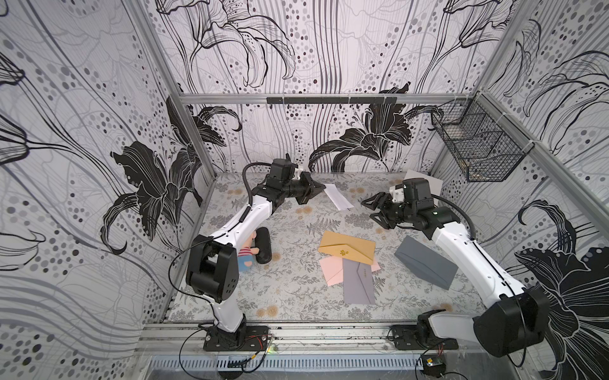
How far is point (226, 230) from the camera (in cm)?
51.1
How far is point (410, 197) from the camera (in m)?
0.63
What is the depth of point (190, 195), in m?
1.07
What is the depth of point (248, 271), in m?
0.90
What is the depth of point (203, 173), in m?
1.19
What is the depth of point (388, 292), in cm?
84.9
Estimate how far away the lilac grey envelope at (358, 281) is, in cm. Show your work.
Edge pixels: (343, 281), (373, 281)
Physical size ≈ 11.3 cm
Size in the image = 373 - 343 = 30 px
Focal length ≈ 230 px
Distance from the camera = focal length · physical size / size in the image = 230 · 11.3 / 30 = 86.6 cm
